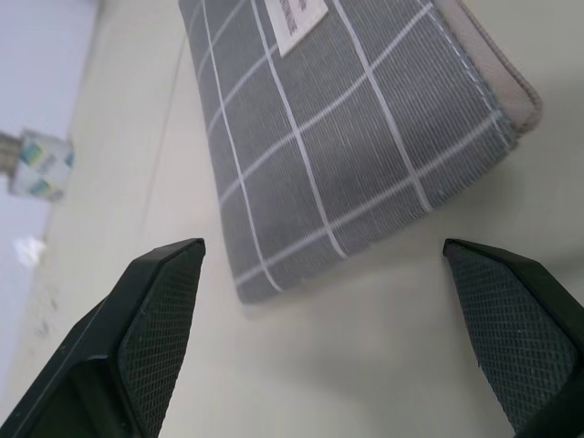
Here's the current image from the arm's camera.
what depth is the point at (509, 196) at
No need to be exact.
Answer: 3 inches
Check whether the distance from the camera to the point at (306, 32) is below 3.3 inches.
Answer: no
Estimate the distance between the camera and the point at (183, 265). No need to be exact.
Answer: 3 inches
